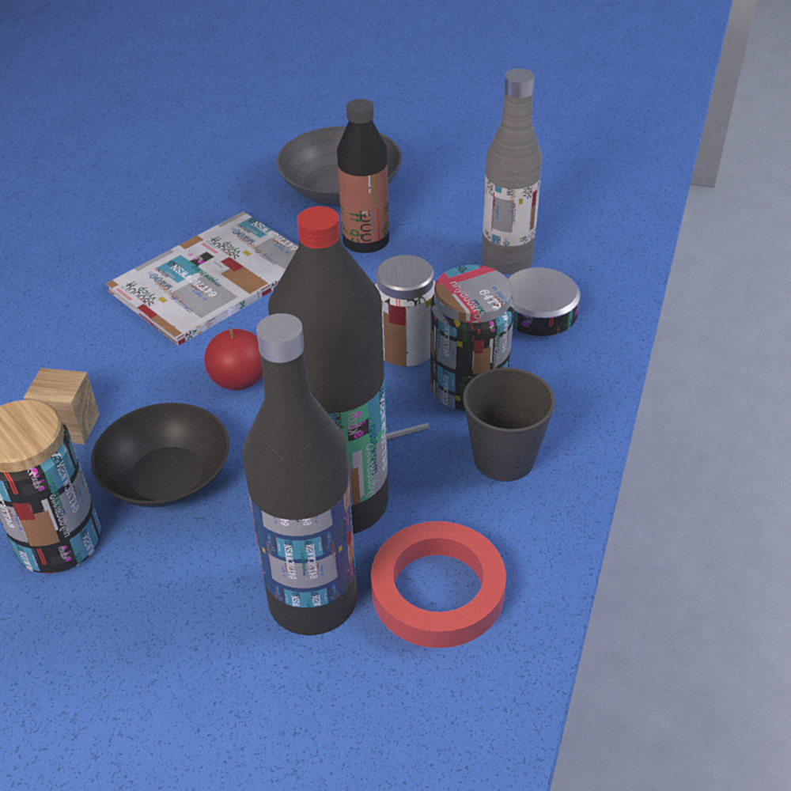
In terms of distance from the camera, does the jar at [43, 490] exceed the cup at [507, 410]?
A) No
B) Yes
Answer: A) No
Please tell me the depth of the bottle at [342, 352] as seen from the camera.
A) 32 in
B) 16 in
Answer: A) 32 in
How far off is pixel [133, 232] from whoever took this picture?
A) 51 in
B) 26 in
C) 98 in
Answer: A) 51 in
distance camera pixel [293, 241]
A) 30 in
B) 50 in
Answer: B) 50 in
Does the bowl at [160, 454] fall at a range of less than 90 in from the camera?
A) No
B) Yes
Answer: B) Yes
Looking at this photo, what's the depth of pixel [163, 285]?
A) 8 in
B) 15 in
C) 47 in
D) 26 in
Answer: C) 47 in
Estimate the camera's range to pixel [132, 289].
A) 22 in
B) 47 in
Answer: B) 47 in
